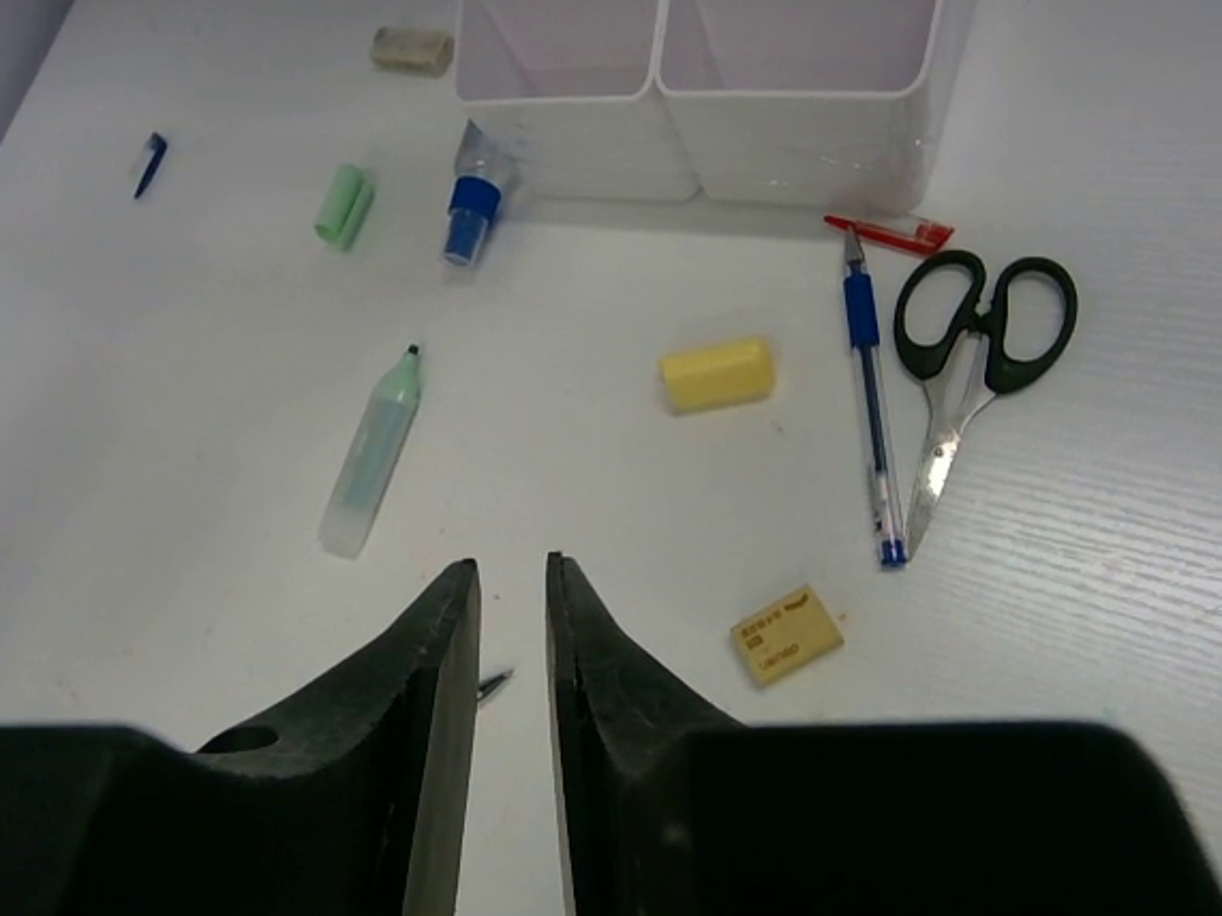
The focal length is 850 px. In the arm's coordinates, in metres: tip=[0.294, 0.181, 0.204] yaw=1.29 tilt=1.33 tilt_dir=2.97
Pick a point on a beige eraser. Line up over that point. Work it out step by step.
Beige eraser: pixel (790, 632)
Where the gripper would land: (748, 713)
Gap right in the picture ≈ 0.020 m
Gap up in the picture ≈ 0.024 m
Picture right, in the arm's axes = (cos(yaw), sin(yaw)) = (cos(1.29), sin(1.29)) = (0.277, 0.961)
Picture up, in the arm's axes = (-sin(yaw), cos(yaw)) = (-0.961, 0.277)
Move = gap right × picture right + gap up × picture up = 0.020 × (0.277, 0.961) + 0.024 × (-0.961, 0.277) = (-0.018, 0.026) m
New position = tip + move = (0.294, 0.181) + (-0.018, 0.026) = (0.276, 0.207) m
Distance to move = √((-0.018)² + 0.026²) = 0.032 m
Lined up to begin with (within 0.02 m)? 0.032 ≥ 0.02, so no
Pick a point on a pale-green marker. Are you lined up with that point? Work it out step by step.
Pale-green marker: pixel (392, 407)
Where the gripper would land: (748, 713)
Gap right in the picture ≈ -0.144 m
Gap up in the picture ≈ 0.147 m
Picture right, in the arm's axes = (cos(yaw), sin(yaw)) = (cos(1.29), sin(1.29)) = (0.277, 0.961)
Picture up, in the arm's axes = (-sin(yaw), cos(yaw)) = (-0.961, 0.277)
Move = gap right × picture right + gap up × picture up = -0.144 × (0.277, 0.961) + 0.147 × (-0.961, 0.277) = (-0.181, -0.098) m
New position = tip + move = (0.294, 0.181) + (-0.181, -0.098) = (0.113, 0.083) m
Distance to move = √((-0.181)² + (-0.098)²) = 0.206 m
Lined up (within 0.02 m)? 0.206 ≥ 0.02, so no
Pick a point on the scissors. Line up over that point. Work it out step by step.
Scissors: pixel (1004, 375)
Where the gripper would land: (748, 713)
Gap right in the picture ≈ 0.104 m
Gap up in the picture ≈ 0.104 m
Picture right, in the arm's axes = (cos(yaw), sin(yaw)) = (cos(1.29), sin(1.29)) = (0.277, 0.961)
Picture up, in the arm's axes = (-sin(yaw), cos(yaw)) = (-0.961, 0.277)
Move = gap right × picture right + gap up × picture up = 0.104 × (0.277, 0.961) + 0.104 × (-0.961, 0.277) = (-0.071, 0.129) m
New position = tip + move = (0.294, 0.181) + (-0.071, 0.129) = (0.223, 0.310) m
Distance to move = √((-0.071)² + 0.129²) = 0.147 m
Lined up to begin with (within 0.02 m)? 0.147 ≥ 0.02, so no
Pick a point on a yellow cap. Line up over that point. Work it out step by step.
Yellow cap: pixel (724, 375)
Where the gripper would land: (748, 713)
Gap right in the picture ≈ 0.011 m (measured in the arm's xy plane; from this camera angle, the point appears left of the landing spot)
Gap up in the picture ≈ 0.122 m
Picture right, in the arm's axes = (cos(yaw), sin(yaw)) = (cos(1.29), sin(1.29)) = (0.277, 0.961)
Picture up, in the arm's axes = (-sin(yaw), cos(yaw)) = (-0.961, 0.277)
Move = gap right × picture right + gap up × picture up = 0.011 × (0.277, 0.961) + 0.122 × (-0.961, 0.277) = (-0.114, 0.044) m
New position = tip + move = (0.294, 0.181) + (-0.114, 0.044) = (0.180, 0.225) m
Distance to move = √((-0.114)² + 0.044²) = 0.122 m
Lined up to begin with (within 0.02 m)? 0.122 ≥ 0.02, so no
